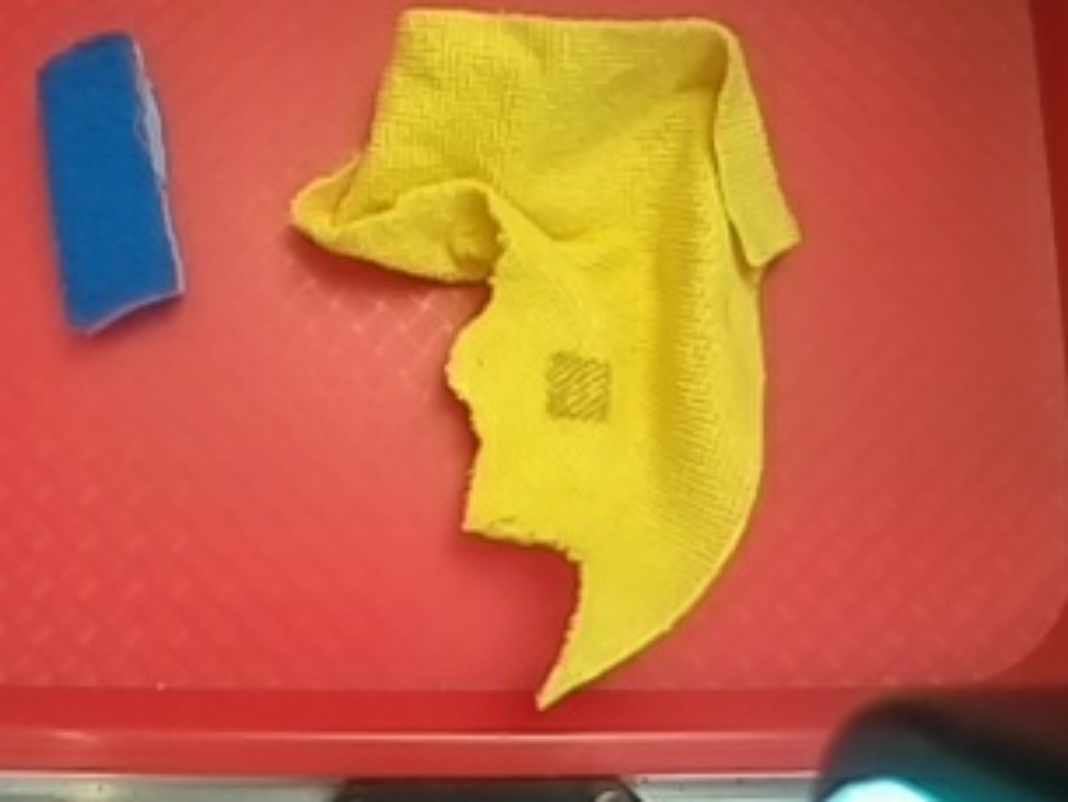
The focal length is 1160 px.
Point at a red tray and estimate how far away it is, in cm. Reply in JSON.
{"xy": [376, 649], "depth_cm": 28.4}
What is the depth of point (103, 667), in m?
0.283
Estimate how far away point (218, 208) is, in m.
0.296
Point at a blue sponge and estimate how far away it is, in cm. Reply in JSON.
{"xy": [110, 187], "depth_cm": 28.0}
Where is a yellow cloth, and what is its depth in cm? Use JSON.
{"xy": [604, 295], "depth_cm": 28.2}
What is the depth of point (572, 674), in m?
0.253
